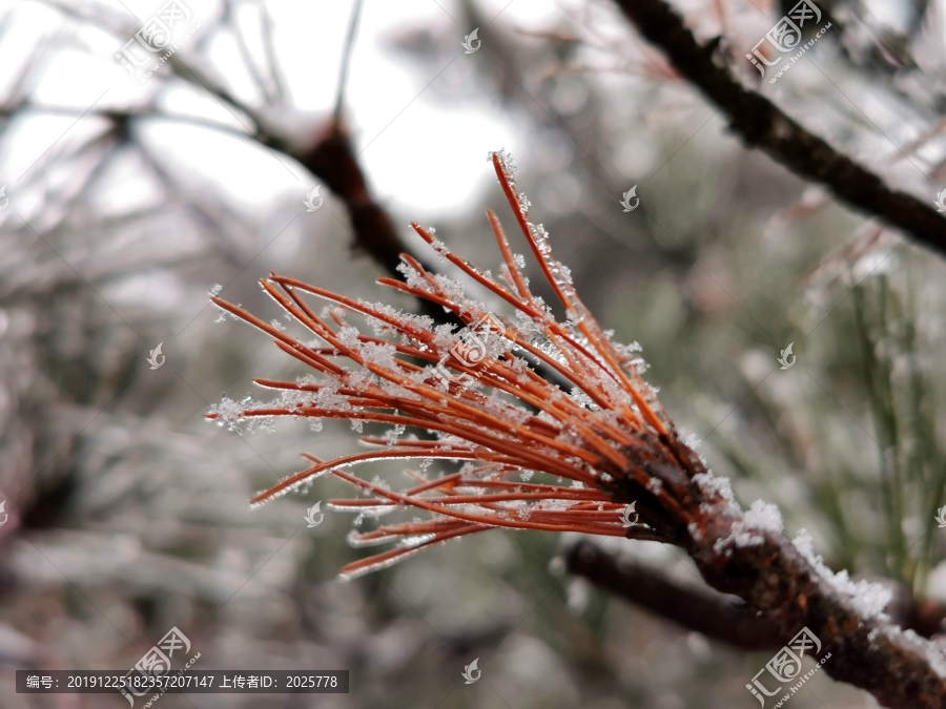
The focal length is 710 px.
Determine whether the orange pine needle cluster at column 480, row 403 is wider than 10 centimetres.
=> no
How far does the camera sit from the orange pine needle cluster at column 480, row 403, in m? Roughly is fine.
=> 0.10 metres
